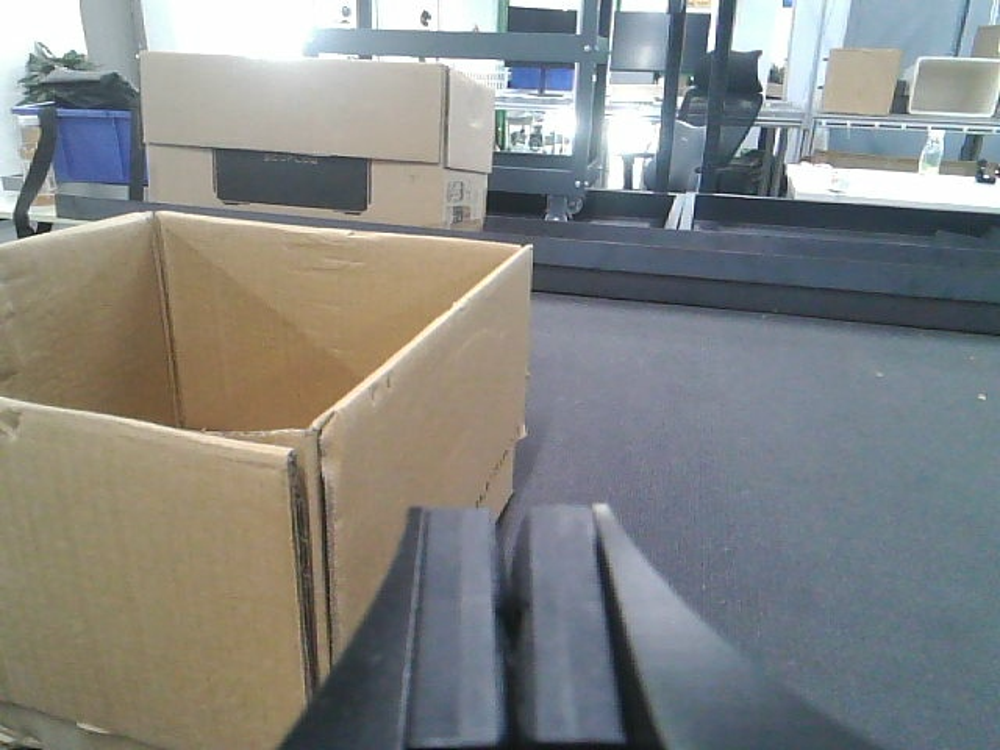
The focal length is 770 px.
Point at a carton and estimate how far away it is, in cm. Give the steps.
Location: (314, 136)
Endpoints: (143, 130), (491, 148)
Size in pixels = sqrt((491 - 143)**2 + (148 - 130)**2) = 348 px
Real size ~ 51.7 cm
Distance = focal length * real size / size in pixels = 770 * 51.7 / 348 = 114.4 cm
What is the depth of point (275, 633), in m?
0.285
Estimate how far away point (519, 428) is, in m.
0.565
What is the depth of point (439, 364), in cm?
36.0
